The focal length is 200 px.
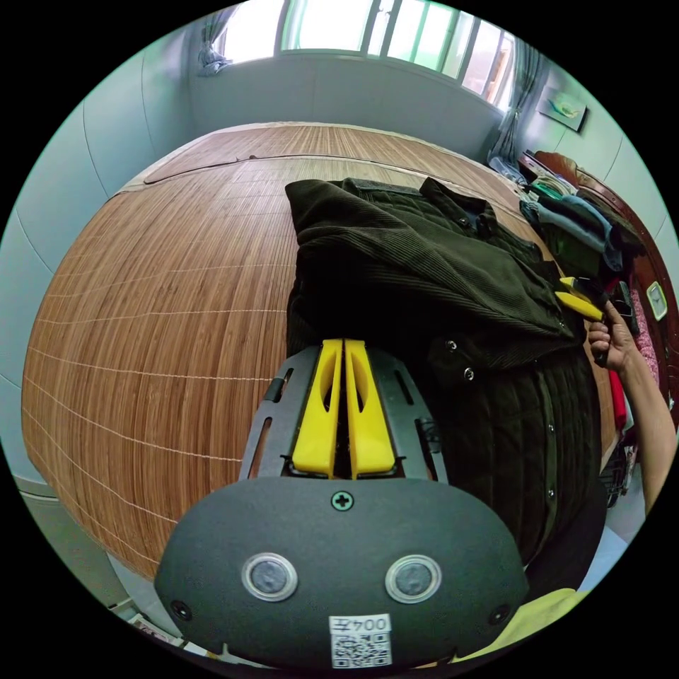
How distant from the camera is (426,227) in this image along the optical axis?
0.33 metres

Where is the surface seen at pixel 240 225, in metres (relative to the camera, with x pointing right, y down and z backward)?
(-0.191, -0.226, -0.311)

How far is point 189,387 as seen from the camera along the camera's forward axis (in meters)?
0.20

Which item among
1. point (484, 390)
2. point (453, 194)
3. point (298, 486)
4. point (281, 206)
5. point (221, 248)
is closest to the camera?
point (298, 486)

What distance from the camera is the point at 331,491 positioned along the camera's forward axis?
49mm

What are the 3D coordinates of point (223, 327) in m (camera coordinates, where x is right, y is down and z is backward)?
(-0.151, -0.023, -0.233)

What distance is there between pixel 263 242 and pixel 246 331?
6.59 inches

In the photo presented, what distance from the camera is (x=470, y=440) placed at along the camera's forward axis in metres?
0.19

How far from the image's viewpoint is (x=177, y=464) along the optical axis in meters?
0.16

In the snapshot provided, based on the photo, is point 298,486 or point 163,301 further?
point 163,301

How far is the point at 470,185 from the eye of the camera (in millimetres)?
631

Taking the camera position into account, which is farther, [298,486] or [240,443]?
[240,443]

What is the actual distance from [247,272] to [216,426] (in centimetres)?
21.6

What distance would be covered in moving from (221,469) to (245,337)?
15.6cm

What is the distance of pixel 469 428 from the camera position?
197mm

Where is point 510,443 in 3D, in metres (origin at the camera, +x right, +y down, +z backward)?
(0.233, 0.135, -0.196)

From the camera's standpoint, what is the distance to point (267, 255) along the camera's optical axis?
0.29m

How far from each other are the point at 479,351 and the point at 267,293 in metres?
0.29

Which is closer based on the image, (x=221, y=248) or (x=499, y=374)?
(x=499, y=374)

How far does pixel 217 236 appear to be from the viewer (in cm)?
29.5

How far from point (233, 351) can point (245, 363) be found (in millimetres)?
25

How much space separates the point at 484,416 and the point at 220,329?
35.5 centimetres

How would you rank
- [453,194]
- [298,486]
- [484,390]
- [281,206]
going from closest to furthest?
[298,486]
[484,390]
[281,206]
[453,194]
